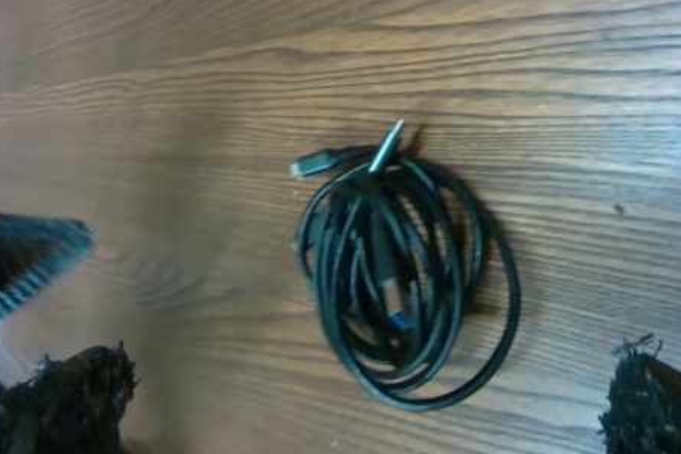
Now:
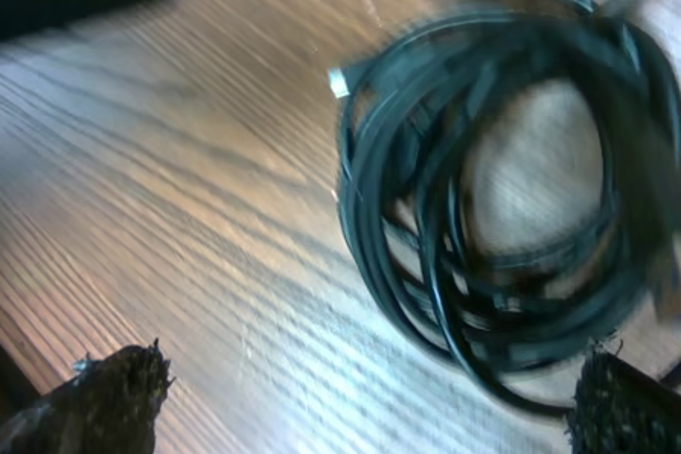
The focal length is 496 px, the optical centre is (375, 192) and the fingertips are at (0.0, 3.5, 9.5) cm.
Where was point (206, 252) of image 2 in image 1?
[286, 385]
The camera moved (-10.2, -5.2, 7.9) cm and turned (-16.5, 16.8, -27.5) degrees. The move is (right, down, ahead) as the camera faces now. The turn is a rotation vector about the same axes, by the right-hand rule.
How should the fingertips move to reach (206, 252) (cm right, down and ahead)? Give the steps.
In image 1: (286, 385)
Lens distortion: small
With the camera's turn undone = (286, 385) rotated by (16.5, -16.8, 27.5) degrees = (84, 149)
Parallax in x = 84 - 206 = -122 px
Pixels from centre = 84 - 375 = -291 px
Depth = (focal length * move right - pixels from centre * move ahead) / parallax = (496 * (-10.2) - (-291) * 7.9) / (-122) = (-5059.2 - (-2298.9)) / (-122) = -2760.3 / (-122) = 22.6 cm
Right of the camera = (x - centre x) * depth / focal length = (206 - 375) * 22.6 / 496 = -7.7 cm
Down from the camera = (y - centre y) * depth / focal length = (252 - 192) * 22.6 / 496 = 2.7 cm
From the fingertips = (right, down, depth) - fingertips = (-7.7, 2.7, 22.6) - (0.0, 3.5, 9.5) = (-7.7, -0.8, 13.1) cm
Between the fingers? no
